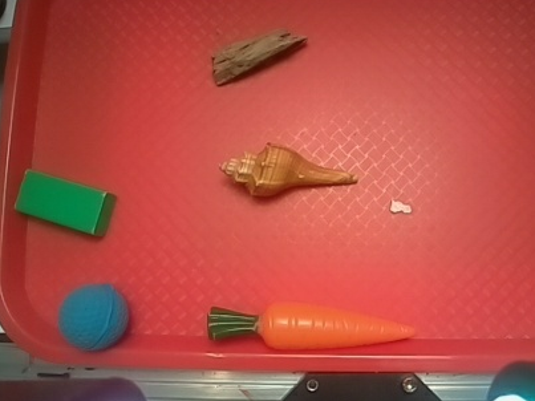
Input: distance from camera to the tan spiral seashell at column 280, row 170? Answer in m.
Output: Maybe 0.271 m.
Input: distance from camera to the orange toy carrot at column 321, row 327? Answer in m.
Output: Maybe 0.264 m.
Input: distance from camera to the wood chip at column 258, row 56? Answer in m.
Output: Maybe 0.288 m.
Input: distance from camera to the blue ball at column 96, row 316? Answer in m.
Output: Maybe 0.255 m.
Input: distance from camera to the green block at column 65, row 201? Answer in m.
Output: Maybe 0.279 m.
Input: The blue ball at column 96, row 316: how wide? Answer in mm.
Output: I'd estimate 41 mm.
